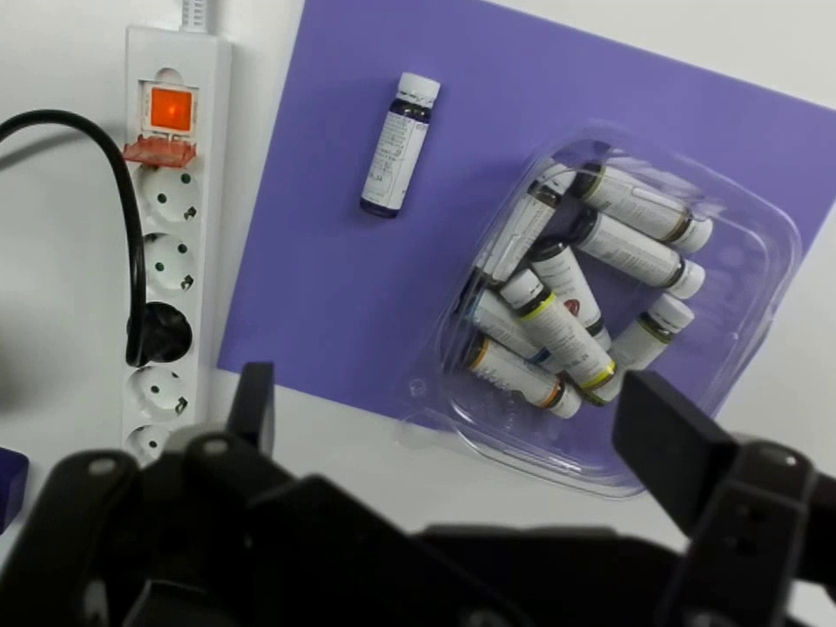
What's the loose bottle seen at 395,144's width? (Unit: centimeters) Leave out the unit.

2.4

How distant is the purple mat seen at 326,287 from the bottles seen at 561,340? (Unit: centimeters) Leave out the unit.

14.6

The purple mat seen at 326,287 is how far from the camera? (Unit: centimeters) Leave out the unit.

40.9

